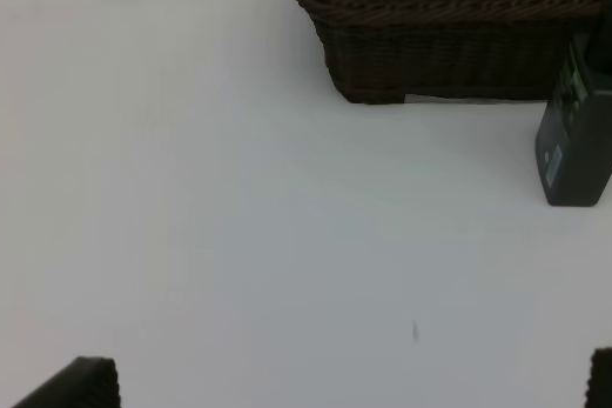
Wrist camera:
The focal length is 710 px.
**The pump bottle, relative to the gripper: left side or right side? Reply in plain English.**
Measured against the claw, the pump bottle lies right.

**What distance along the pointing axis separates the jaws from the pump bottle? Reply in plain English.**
The approach depth from the fingertips to the pump bottle is about 30.1 centimetres.

